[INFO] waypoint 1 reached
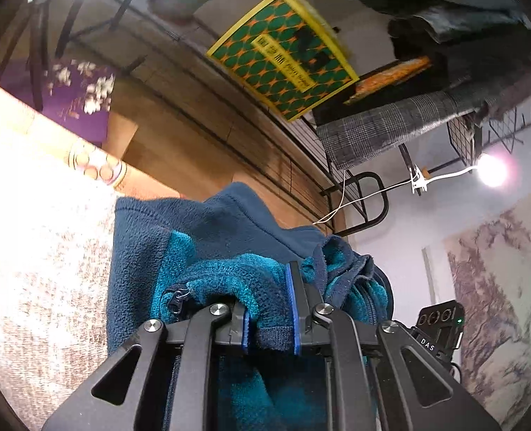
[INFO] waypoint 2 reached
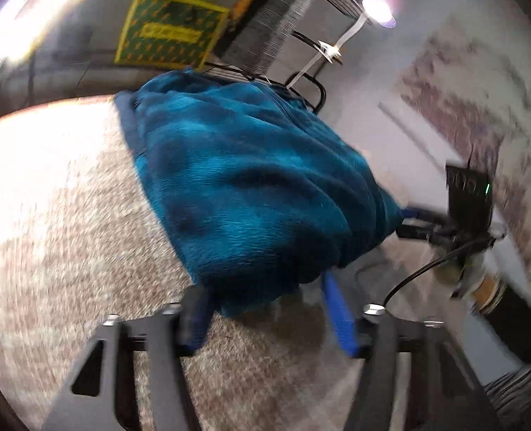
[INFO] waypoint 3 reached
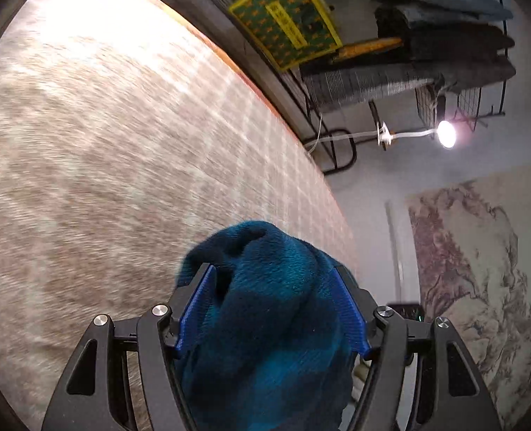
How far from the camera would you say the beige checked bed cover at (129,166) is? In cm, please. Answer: approximately 11.2 cm
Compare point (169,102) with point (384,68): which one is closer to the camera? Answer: point (169,102)
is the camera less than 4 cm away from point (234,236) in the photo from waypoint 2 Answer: no
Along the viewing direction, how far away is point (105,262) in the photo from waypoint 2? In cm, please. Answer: approximately 10.1 cm
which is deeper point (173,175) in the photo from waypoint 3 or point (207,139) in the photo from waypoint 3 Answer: point (207,139) in the photo from waypoint 3
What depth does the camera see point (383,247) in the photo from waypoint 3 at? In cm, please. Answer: approximately 107.7 cm
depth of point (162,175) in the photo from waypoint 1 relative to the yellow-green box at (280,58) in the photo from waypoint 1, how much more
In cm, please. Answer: approximately 11.0 cm
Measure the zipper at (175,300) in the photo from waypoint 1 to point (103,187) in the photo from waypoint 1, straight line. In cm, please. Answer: approximately 10.2 cm
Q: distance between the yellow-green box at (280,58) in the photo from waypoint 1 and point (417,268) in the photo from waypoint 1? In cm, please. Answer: approximately 109.5 cm
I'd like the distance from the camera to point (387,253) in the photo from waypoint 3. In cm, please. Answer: approximately 104.5 cm
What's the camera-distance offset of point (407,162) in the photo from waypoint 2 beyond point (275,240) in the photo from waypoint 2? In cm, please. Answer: approximately 80.3 cm
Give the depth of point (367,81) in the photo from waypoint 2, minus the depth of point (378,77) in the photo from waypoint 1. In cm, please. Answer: 53.9 cm
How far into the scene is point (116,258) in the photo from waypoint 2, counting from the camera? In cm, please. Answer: approximately 10.6 cm
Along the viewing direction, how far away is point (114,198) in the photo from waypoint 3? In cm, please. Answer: approximately 10.1 cm
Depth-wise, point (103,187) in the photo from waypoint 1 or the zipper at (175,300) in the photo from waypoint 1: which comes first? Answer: the zipper at (175,300) in the photo from waypoint 1
